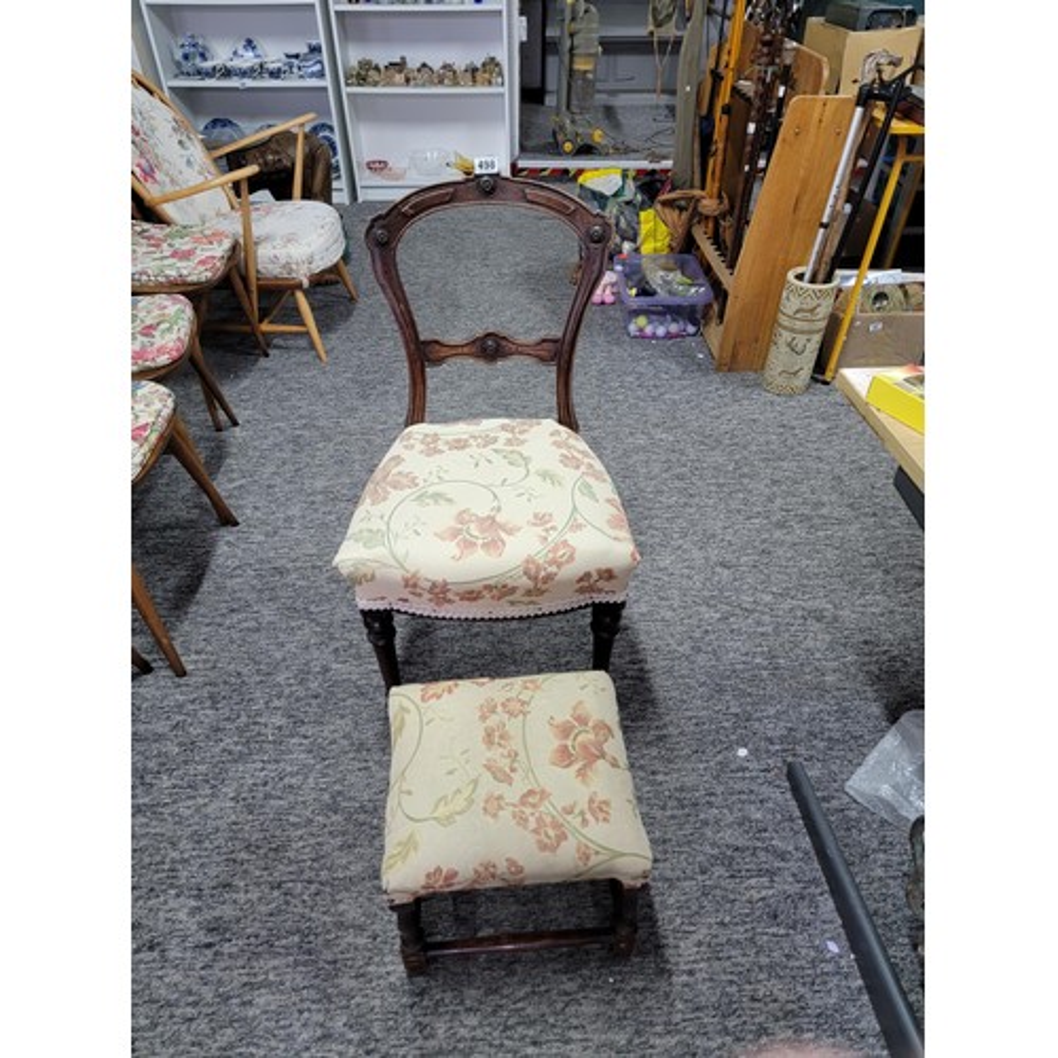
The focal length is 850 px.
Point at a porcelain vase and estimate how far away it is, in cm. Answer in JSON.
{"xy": [798, 333], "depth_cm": 236.8}
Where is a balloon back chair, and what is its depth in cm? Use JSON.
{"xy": [487, 468], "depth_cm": 148.5}
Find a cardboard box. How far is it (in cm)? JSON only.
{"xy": [860, 49], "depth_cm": 234.0}
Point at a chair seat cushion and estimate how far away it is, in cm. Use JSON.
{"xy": [487, 523], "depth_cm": 140.5}
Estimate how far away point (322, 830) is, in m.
1.51
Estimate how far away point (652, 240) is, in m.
3.10
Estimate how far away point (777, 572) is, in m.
1.93
